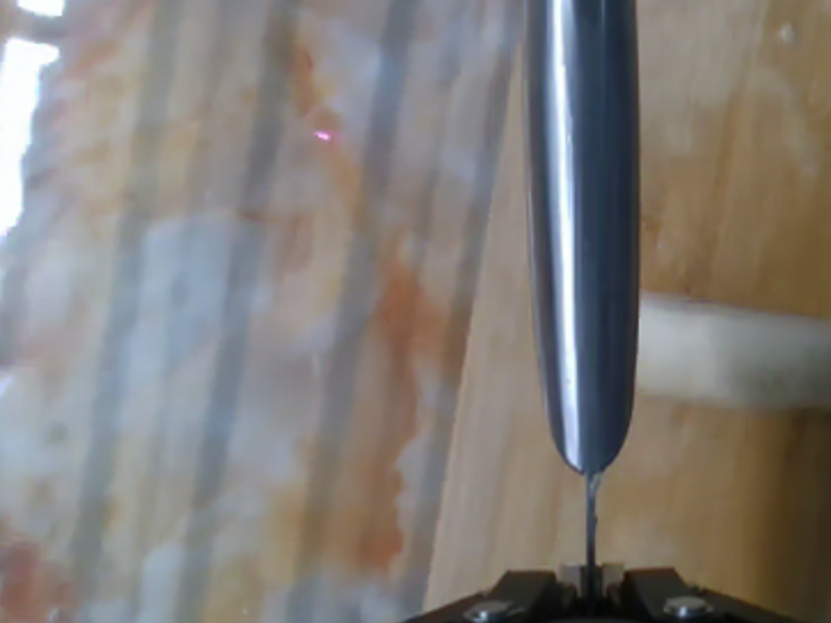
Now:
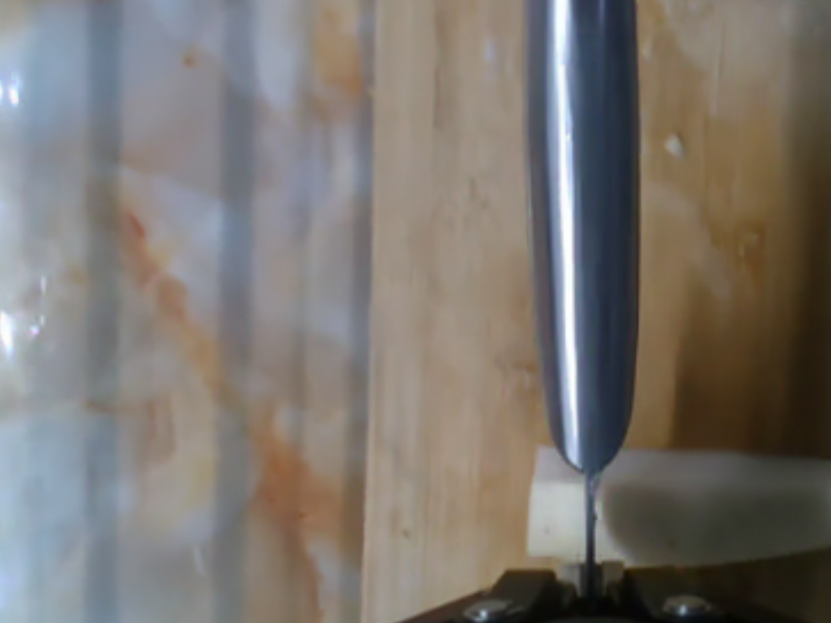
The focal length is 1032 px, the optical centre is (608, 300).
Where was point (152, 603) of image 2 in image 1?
[273, 396]
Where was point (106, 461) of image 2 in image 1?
[249, 264]
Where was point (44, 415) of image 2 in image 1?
[201, 217]
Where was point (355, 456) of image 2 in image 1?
[467, 287]
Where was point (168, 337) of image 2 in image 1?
[317, 161]
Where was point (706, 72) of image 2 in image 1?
out of view
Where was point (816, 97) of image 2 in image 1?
out of view
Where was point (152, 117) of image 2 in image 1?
out of view
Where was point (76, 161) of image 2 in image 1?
out of view
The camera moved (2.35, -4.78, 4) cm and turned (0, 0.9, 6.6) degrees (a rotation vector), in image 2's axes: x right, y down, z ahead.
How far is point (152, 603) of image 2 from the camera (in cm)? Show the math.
Same point in image 1: (273, 396)
Lens distortion: small
Corrected for the turn = (273, 396) rotated by (0, -0.9, -6.6) degrees = (268, 435)
Shift in y = 435 - 603 = -168 px
Pixels from centre = 435 - 300 = 135 px
Depth = (focal length × move down - pixels from centre × move ahead) / shift = (1032 × (-4.78) - 135 × 4) / (-168) = (-4932.96 - 540) / (-168) = -5472.96 / (-168) = 32.6 cm
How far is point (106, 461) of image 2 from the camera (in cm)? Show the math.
Same point in image 1: (249, 264)
Lens distortion: small
Corrected for the turn = (249, 264) rotated by (0, -0.9, -6.6) degrees = (229, 306)
Shift in y = 306 - 461 = -155 px
Pixels from centre = 306 - 300 = 6 px
Depth = (focal length × move down - pixels from centre × move ahead) / shift = (1032 × (-4.78) - 6 × 4) / (-155) = (-4932.96 - 24) / (-155) = -4956.96 / (-155) = 32.0 cm
